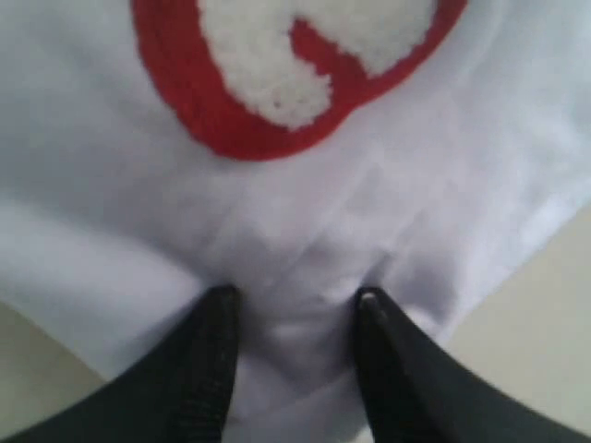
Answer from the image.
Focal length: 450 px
Input: The logo seen at (240,120) sideways from the fingers: how far?
Output: Left 1.2 centimetres.
Input: Along the viewing direction, how far away is the logo seen at (240,120)?
Output: 8.7 centimetres.
Input: Give the vertical distance between the gripper's pointing direction and the logo seen at (240,120) in the hand-mounted camera view.
Output: Up 5.6 centimetres.
